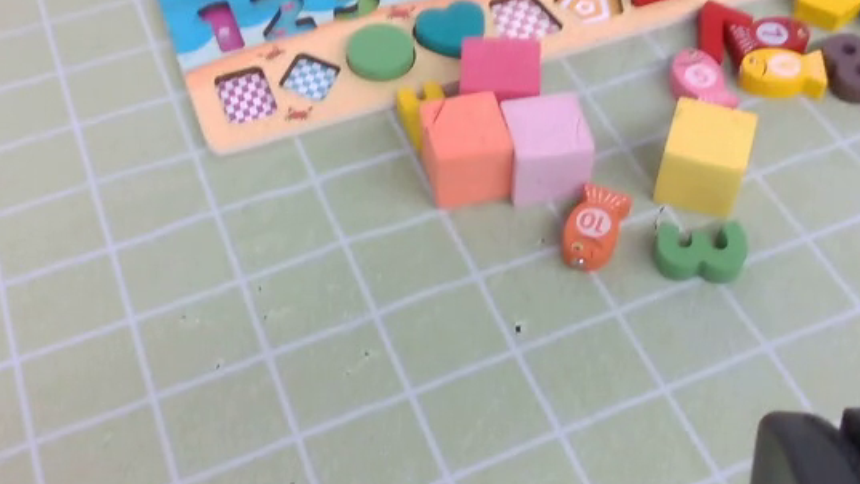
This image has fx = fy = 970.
**Before the grasp: does the yellow cube located at (708, 145) fit within a 10 millimetres grip aperture?**
no

**camera to the yellow cube located at (708, 145) distance pls
(Unit: millimetres) A rough figure will do. Write numbers in words.**
four hundred nineteen millimetres

